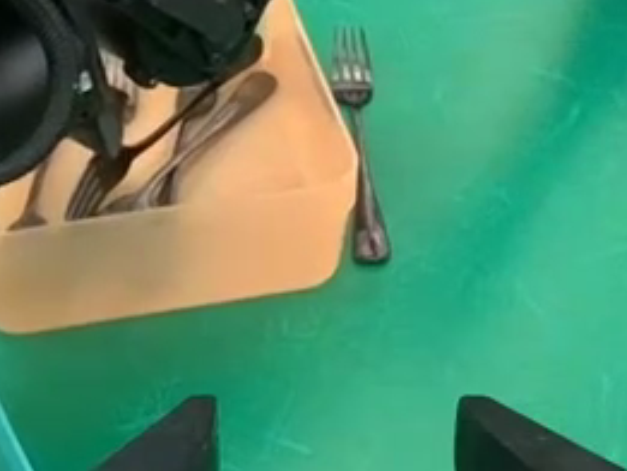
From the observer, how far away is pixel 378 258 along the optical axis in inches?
15.04

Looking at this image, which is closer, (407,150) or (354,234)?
(354,234)

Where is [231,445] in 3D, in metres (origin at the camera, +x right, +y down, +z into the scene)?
(-0.033, 0.085, 0.308)

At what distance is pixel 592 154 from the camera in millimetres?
448

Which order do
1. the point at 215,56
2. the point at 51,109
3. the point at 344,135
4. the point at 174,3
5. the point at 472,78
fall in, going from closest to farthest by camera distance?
the point at 51,109, the point at 174,3, the point at 215,56, the point at 344,135, the point at 472,78

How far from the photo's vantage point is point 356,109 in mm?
483

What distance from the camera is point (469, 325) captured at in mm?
355

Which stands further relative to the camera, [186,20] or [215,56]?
[215,56]

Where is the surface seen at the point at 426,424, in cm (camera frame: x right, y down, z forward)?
(4.6, 7.7, 31.7)

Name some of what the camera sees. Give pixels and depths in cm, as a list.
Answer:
- amber tray (210, 239): 32.9 cm

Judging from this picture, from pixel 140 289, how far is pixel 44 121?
0.13m

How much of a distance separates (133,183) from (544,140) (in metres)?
0.23

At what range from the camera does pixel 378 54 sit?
1.750 feet

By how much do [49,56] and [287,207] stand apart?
126mm

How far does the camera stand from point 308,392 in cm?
32.8

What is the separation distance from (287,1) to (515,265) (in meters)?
0.19

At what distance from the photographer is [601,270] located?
0.38 meters

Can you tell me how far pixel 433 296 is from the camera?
0.37m
